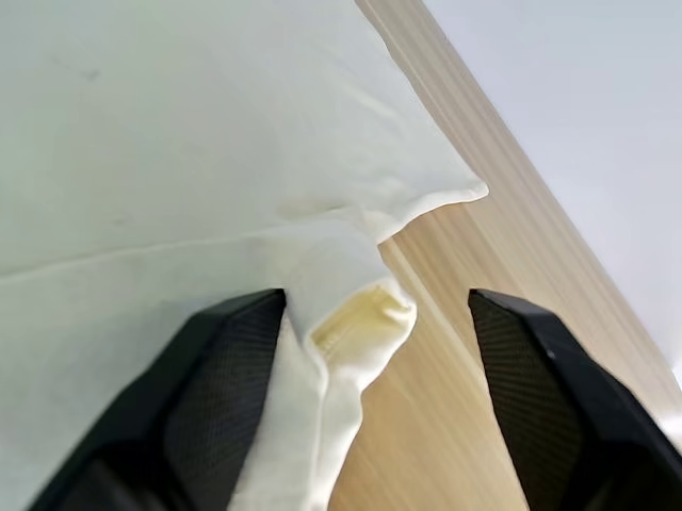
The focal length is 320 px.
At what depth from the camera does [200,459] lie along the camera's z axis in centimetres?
6.1

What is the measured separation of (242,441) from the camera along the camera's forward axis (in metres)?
0.08

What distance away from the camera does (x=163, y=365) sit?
0.194 feet

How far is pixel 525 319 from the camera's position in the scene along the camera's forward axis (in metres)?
0.07

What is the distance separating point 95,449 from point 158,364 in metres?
0.02

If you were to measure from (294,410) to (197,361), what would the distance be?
4.0 centimetres

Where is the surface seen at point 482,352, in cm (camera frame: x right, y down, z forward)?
(3.8, 2.3, 9.2)

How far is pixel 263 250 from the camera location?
11.4 cm

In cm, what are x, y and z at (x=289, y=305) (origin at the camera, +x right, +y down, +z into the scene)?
(-1.7, 1.0, 9.7)

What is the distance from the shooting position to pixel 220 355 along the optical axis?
0.06 meters

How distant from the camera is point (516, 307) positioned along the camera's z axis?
76mm

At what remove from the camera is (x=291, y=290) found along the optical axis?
0.331ft

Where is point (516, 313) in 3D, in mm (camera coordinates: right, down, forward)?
(37, 9, 72)

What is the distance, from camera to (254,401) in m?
0.08

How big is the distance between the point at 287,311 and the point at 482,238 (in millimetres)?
197
